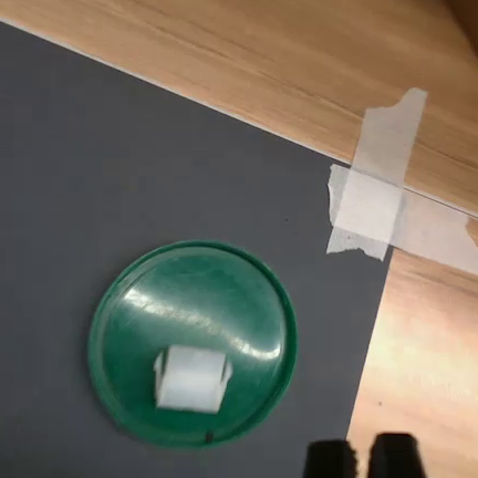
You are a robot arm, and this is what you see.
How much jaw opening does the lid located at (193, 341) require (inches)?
3.5 in
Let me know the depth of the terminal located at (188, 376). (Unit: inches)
10.8 in
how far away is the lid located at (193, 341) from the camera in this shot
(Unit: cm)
29.2 cm
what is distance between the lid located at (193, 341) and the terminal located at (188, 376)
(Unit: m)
0.020 m
